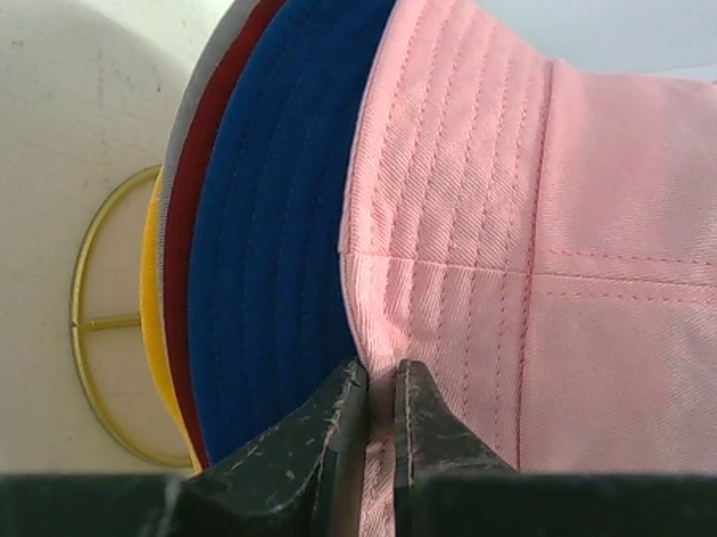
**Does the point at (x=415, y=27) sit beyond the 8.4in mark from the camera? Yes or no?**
No.

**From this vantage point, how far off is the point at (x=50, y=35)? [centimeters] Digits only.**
25.0

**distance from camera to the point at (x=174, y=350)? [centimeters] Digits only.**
15.6

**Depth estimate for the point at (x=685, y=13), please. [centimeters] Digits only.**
78.0

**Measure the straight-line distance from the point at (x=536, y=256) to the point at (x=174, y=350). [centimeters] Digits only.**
9.0

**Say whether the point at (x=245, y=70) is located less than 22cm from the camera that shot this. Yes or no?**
Yes.

